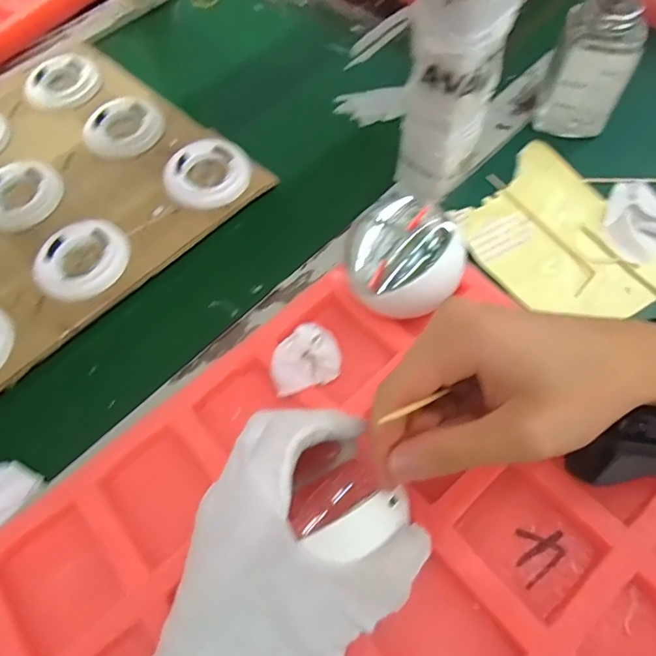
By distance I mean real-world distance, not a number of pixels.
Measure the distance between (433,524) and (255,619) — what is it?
117 millimetres

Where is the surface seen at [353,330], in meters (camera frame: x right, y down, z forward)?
(0.017, 0.002, 0.343)

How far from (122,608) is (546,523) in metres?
0.238

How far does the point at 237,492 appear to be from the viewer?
0.226m

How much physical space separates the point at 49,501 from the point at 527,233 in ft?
1.260

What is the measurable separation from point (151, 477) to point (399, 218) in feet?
0.687

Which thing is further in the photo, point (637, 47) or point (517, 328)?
point (637, 47)

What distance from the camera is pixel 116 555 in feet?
0.917

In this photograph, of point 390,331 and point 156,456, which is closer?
point 156,456

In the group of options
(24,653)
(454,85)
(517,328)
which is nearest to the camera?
(517,328)

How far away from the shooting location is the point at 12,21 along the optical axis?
0.548m

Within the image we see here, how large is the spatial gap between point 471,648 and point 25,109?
0.581m

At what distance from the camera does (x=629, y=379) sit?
21.2cm

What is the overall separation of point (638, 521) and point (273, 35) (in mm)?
608

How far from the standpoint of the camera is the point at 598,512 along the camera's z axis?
0.274 metres

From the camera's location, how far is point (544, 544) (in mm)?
282

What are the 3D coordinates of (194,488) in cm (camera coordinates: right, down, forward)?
(-7.9, 9.6, 29.7)

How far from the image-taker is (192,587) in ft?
0.711

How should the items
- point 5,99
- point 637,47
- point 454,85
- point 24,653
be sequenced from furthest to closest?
point 5,99, point 637,47, point 454,85, point 24,653

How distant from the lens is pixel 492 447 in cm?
20.9

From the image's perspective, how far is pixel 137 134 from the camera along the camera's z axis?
0.459 meters

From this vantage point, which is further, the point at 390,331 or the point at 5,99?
the point at 5,99

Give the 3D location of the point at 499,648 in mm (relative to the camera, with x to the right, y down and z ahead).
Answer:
(89, 167, 259)
